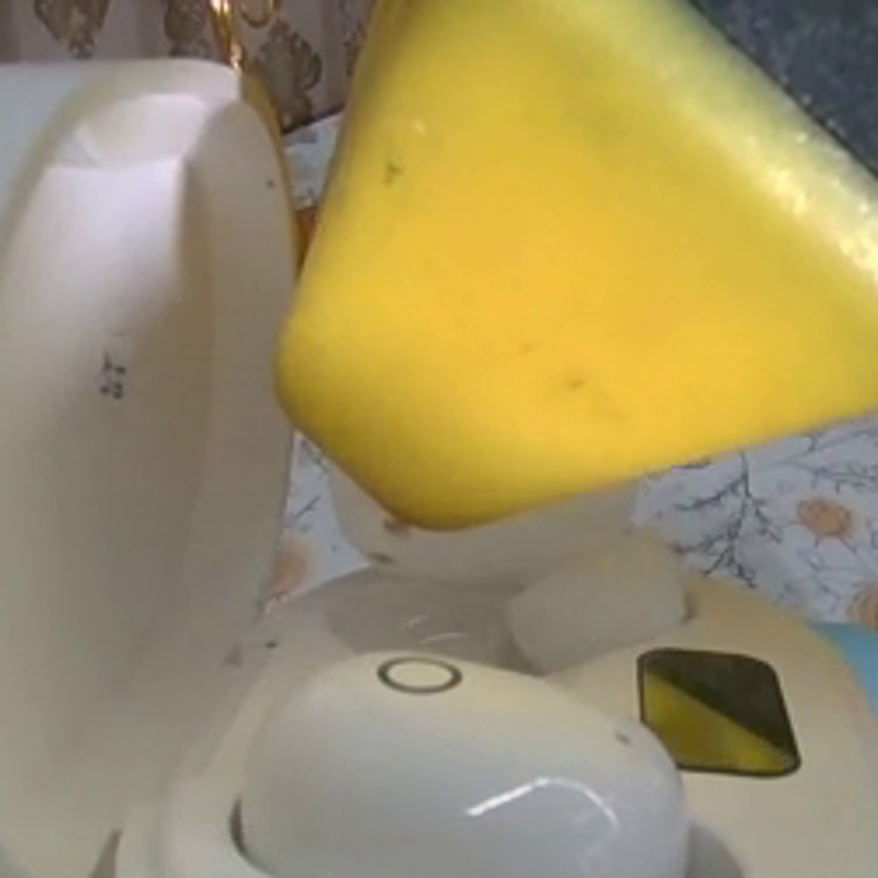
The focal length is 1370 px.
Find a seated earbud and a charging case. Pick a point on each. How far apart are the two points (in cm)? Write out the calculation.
Seated earbud: pixel (484, 799), depth: about 5.8 cm
Charging case: pixel (8, 732), depth: about 5.9 cm
Difference in the image plane: about 2.1 cm
Depth difference = 5.9 - 5.8 = 0.1 cm
Straight-line distance = sqrt(difference in the image plane^2 + depth difference^2) = sqrt(2.1^2 + 0.1^2) = 2.1 cm
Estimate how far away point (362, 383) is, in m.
0.07
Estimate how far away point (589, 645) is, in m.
0.08
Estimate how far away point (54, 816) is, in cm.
6.1
